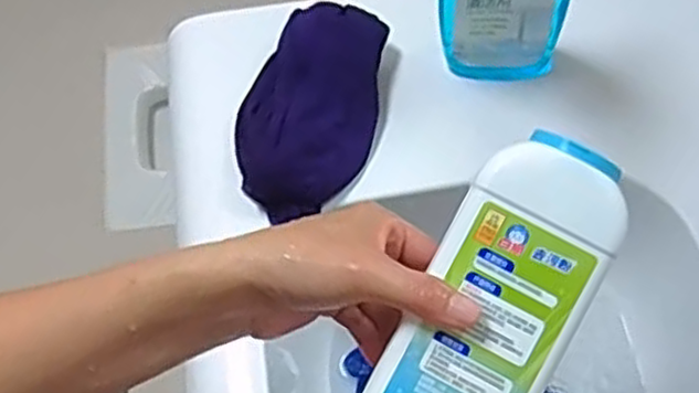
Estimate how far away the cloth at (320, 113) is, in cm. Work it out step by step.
Opposite edges: (326, 2), (286, 222)
True size ≈ 17.6 cm
Size in pixels = √((326 − 286)² + (222 − 2)²) = 224 px
Focal length ≈ 800 px
Depth = focal length × true size / size in pixels = 800 × 17.6 / 224 = 62.9 cm
